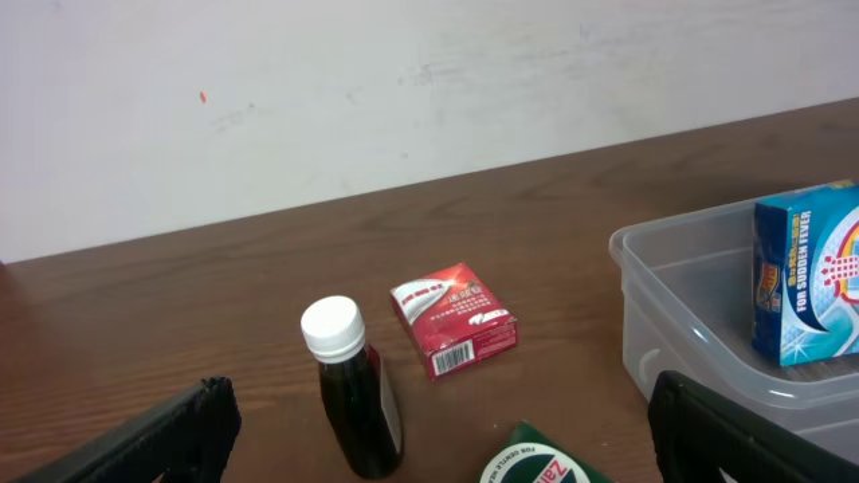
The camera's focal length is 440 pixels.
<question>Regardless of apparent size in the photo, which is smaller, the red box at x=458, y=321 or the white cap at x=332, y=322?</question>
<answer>the white cap</answer>
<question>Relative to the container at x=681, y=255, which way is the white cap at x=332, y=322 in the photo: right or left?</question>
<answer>left</answer>
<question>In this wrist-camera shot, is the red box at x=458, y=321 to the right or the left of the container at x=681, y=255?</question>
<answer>left</answer>
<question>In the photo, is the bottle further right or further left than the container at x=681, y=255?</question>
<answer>left</answer>
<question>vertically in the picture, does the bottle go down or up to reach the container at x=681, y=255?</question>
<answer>up</answer>
